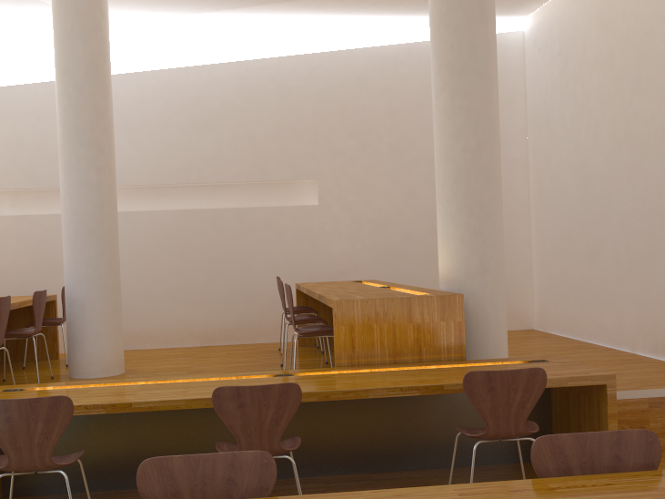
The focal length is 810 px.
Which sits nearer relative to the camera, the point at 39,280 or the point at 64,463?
the point at 64,463

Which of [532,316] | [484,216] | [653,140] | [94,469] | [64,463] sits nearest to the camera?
[64,463]

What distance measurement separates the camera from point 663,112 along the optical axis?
229 inches

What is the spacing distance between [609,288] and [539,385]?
3.40 meters

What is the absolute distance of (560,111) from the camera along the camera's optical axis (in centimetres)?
763

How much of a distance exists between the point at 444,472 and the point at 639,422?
1.23 m

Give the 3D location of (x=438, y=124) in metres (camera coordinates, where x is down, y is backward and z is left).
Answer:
(-0.81, -5.24, -0.69)

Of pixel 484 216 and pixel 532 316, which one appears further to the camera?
pixel 532 316

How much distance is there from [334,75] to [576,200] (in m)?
2.73

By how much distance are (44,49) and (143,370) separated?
3.64m

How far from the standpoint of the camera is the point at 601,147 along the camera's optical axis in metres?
6.81

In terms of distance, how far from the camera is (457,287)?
5.15 metres

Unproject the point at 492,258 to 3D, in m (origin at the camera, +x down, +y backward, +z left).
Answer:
(0.06, -5.14, -1.02)

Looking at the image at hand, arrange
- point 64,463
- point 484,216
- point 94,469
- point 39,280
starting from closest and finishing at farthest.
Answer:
point 64,463 → point 94,469 → point 484,216 → point 39,280

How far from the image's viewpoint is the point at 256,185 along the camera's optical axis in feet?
27.5

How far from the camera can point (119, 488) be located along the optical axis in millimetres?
4377

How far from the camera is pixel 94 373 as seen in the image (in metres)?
6.12

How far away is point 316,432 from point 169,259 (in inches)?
157

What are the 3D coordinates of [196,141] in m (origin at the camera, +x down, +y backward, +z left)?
(-1.08, -8.11, 1.36)

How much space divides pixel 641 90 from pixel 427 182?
268 cm

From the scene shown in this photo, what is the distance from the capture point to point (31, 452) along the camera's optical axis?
11.1 feet

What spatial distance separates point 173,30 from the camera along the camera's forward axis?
8.22 metres

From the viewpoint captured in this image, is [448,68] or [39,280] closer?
[448,68]
